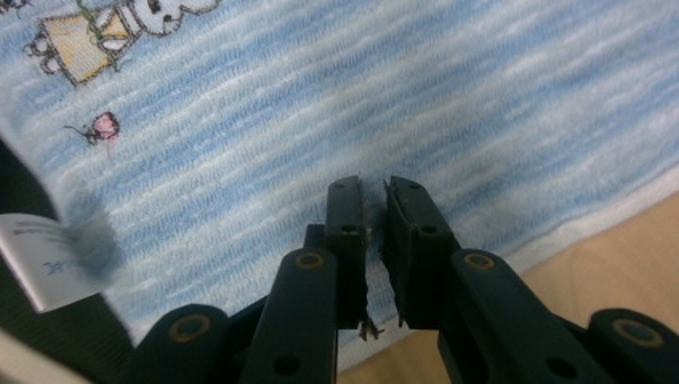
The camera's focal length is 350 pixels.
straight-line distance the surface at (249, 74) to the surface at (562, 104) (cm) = 11.0
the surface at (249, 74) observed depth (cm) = 12.0
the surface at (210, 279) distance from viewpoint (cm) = 12.0
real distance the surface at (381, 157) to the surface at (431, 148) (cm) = 2.4
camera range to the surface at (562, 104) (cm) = 12.1
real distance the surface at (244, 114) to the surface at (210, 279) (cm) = 5.8
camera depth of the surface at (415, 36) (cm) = 12.0
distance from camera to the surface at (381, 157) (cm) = 10.7
